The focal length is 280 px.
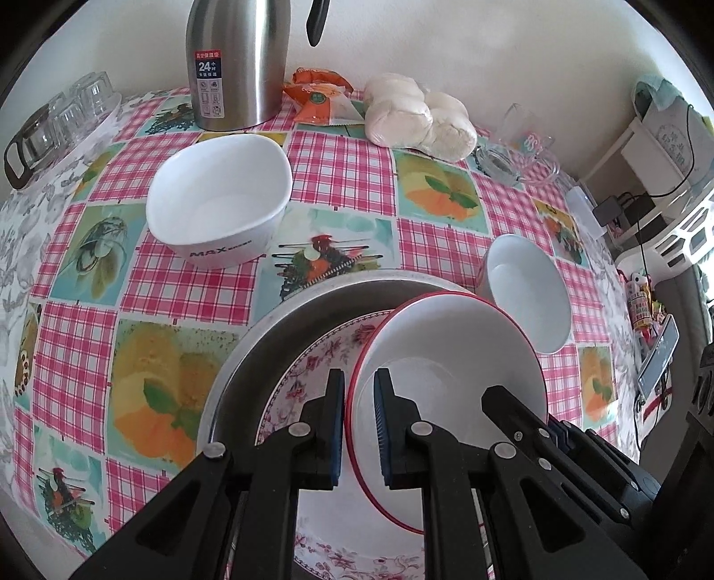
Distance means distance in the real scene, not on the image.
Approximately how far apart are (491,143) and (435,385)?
35.5 centimetres

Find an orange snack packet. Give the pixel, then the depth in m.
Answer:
[321,101], 0.256 m

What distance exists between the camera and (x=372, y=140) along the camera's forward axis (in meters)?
0.28

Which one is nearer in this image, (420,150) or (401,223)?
(401,223)

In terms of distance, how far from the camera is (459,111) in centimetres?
27.0

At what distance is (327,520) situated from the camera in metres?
0.12

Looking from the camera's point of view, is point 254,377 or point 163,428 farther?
point 163,428

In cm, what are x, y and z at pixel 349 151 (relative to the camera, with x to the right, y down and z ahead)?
(-0.8, -17.8, 27.9)

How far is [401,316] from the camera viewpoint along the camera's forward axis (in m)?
0.12

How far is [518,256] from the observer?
0.23 metres

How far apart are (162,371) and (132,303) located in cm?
6.7

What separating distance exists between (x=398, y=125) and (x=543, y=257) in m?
0.21

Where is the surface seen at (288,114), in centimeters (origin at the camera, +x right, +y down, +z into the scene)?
(-9.0, -25.6, 29.2)

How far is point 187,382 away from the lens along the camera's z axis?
0.17 meters

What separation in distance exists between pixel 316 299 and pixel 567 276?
0.36 meters

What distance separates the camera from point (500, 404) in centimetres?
12.6

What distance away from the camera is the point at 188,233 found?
7.98 inches
